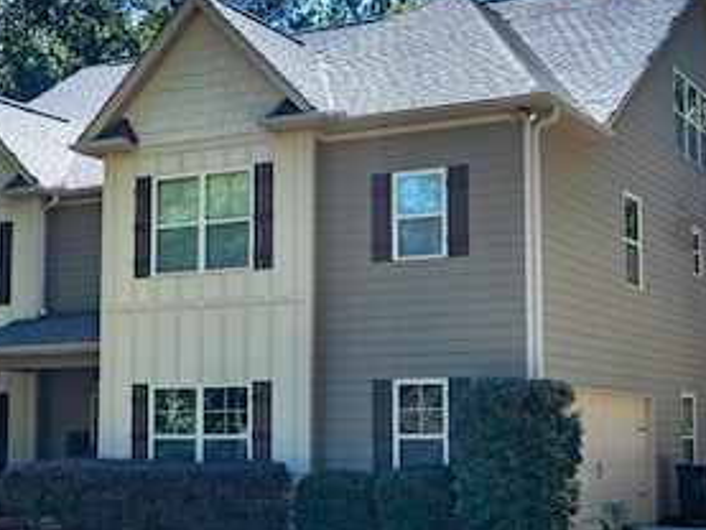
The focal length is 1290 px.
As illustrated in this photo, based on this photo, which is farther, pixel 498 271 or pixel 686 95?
pixel 686 95

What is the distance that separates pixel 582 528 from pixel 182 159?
23.6 ft

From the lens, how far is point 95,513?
1637 cm

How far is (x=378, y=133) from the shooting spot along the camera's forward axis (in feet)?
53.8

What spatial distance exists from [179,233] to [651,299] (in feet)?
22.9

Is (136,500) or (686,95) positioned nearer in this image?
(136,500)

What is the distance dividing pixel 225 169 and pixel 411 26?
3.57 metres

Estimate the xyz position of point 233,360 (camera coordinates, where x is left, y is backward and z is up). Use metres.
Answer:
(1.56, -16.87, -1.24)

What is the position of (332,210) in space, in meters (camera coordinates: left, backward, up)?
(0.26, -16.66, 0.71)

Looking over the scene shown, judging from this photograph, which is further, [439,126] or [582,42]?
[582,42]

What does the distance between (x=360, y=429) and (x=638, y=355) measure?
4.59m

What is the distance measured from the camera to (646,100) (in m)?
18.7

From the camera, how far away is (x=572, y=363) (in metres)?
15.9

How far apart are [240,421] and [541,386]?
4567mm

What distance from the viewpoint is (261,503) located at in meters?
15.6

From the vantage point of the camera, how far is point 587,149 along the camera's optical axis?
1688cm

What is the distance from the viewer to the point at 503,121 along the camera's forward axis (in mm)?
15461

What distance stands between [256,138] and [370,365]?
3412 millimetres

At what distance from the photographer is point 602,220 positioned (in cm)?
1720

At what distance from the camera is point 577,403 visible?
54.0 feet

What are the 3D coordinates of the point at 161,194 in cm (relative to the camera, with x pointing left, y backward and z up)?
(263, -1778, 97)
